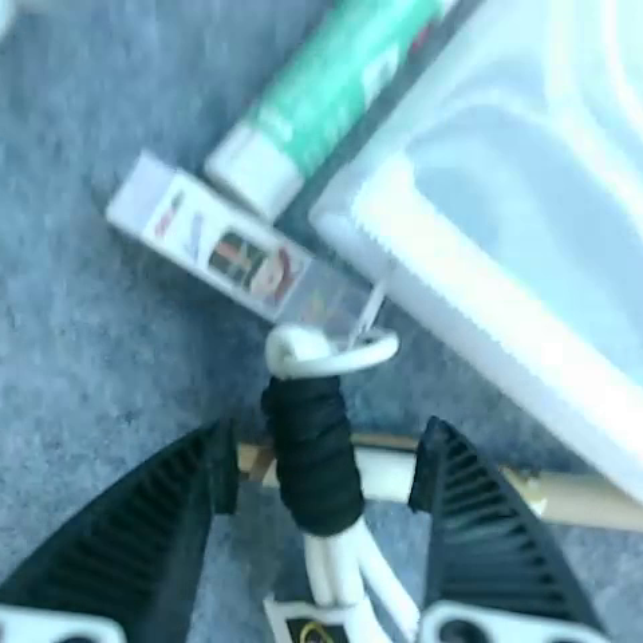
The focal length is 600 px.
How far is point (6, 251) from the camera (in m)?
0.14
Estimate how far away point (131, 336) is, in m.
0.14
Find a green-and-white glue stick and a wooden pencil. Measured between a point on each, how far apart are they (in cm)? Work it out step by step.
Green-and-white glue stick: pixel (330, 94), depth ~ 13.6 cm
Wooden pencil: pixel (584, 503), depth ~ 14.1 cm
Difference in the image plane ~ 11.1 cm
Depth difference = 14.1 - 13.6 = 0.5 cm
Distance = sqrt(difference in the image plane**2 + depth difference**2) = sqrt(11.1**2 + 0.5**2) = 11.1 cm
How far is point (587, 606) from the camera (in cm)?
8.0
